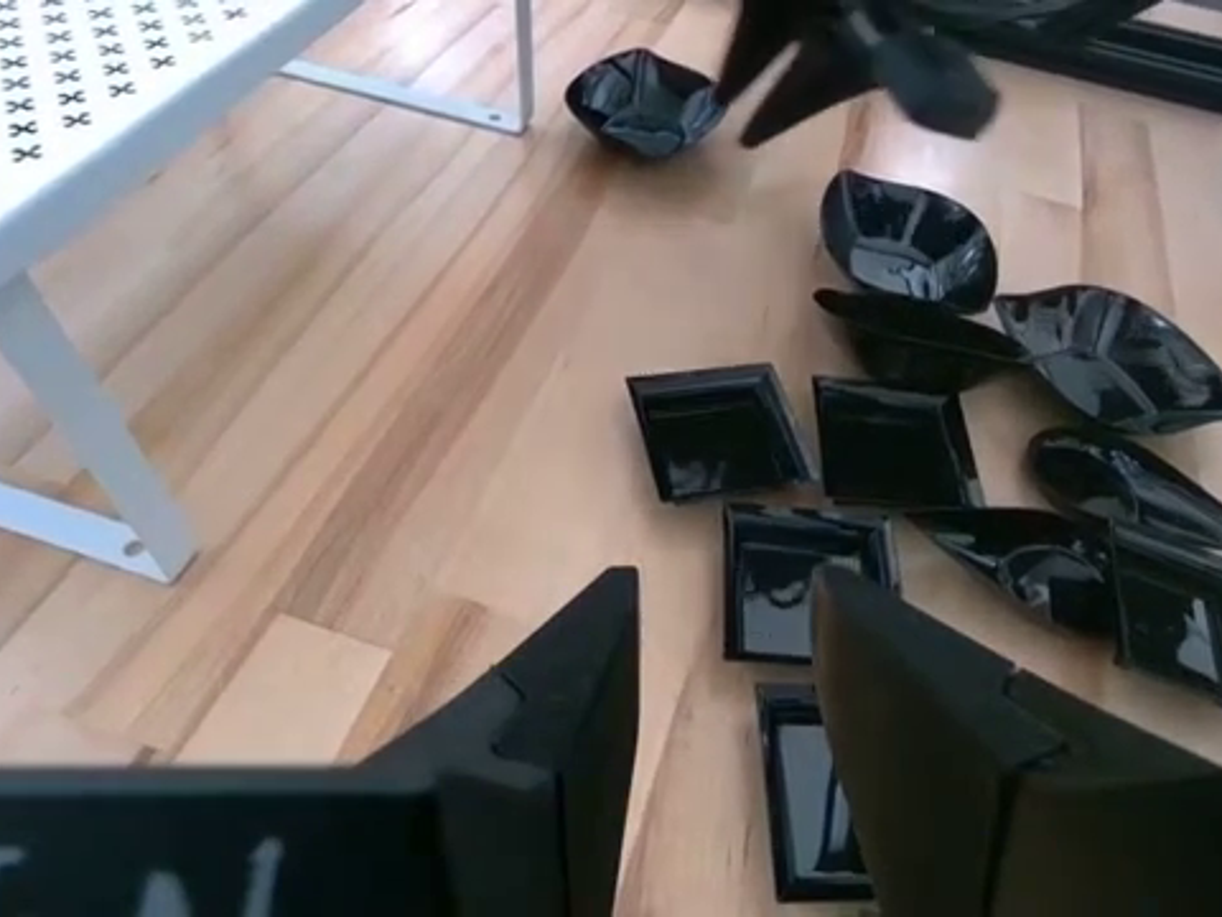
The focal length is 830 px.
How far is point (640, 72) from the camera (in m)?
0.480
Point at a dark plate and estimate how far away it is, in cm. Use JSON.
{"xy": [714, 416], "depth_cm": 33.0}
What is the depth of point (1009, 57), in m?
0.576
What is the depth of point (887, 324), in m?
0.351
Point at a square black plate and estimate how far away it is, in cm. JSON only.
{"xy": [894, 444], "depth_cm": 32.8}
